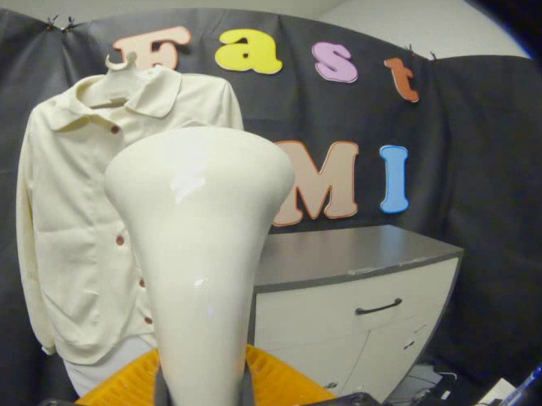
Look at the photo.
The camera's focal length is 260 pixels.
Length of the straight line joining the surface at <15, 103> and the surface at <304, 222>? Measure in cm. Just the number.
104.7
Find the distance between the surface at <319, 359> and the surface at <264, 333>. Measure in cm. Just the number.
15.4
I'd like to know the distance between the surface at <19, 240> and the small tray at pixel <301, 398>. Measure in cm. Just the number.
No small tray in view.
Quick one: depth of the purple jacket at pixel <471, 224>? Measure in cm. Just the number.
No purple jacket in this image.
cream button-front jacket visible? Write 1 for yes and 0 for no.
1
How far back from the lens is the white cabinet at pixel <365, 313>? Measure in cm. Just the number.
40.8
